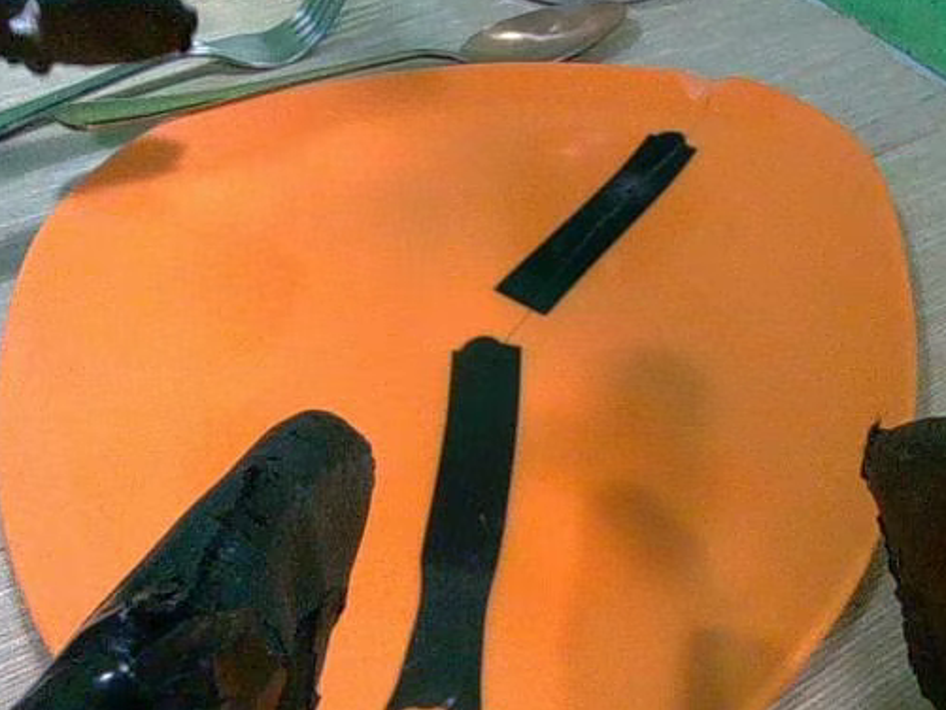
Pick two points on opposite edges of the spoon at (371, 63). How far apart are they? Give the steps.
Actual size ~ 20.5 cm
Opposite edges: (53, 116), (621, 22)
Size in the image = sqrt((621 - 53)**2 + (116 - 22)**2) = 576 px
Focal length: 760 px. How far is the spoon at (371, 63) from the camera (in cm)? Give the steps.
Depth = focal length * actual size / size in the image = 760 * 20.5 / 576 = 27.0 cm
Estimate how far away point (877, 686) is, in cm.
15.0
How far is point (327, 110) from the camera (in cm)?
24.5
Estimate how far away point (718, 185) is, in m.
0.221
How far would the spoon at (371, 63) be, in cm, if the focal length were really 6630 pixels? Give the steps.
Depth = focal length * actual size / size in the image = 6630 * 20.5 / 576 = 236.0 cm
